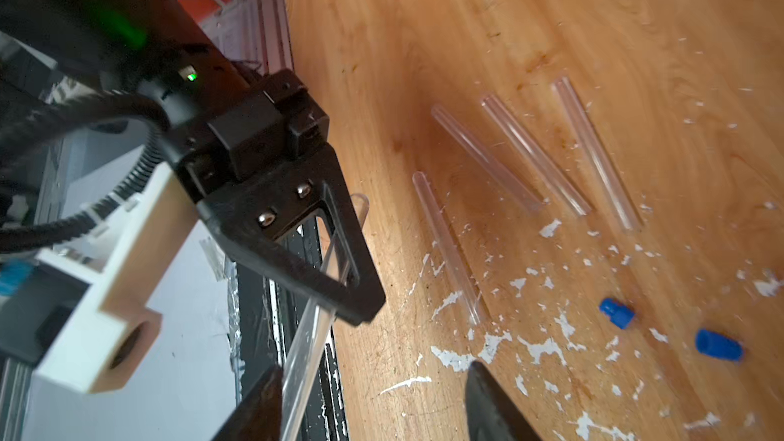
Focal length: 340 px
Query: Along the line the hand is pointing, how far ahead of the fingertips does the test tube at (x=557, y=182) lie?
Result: About 22.3 centimeters
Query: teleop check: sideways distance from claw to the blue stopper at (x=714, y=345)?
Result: Right by 23.4 centimeters
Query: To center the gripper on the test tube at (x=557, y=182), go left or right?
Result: Right
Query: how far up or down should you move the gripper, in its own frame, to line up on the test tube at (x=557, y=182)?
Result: Down by 4.6 centimeters
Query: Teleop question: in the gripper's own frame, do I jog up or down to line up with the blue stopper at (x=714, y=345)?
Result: Down
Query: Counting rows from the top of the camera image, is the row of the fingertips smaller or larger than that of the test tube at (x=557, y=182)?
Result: Larger
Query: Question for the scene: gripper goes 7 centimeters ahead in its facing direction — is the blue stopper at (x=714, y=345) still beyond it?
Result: Yes
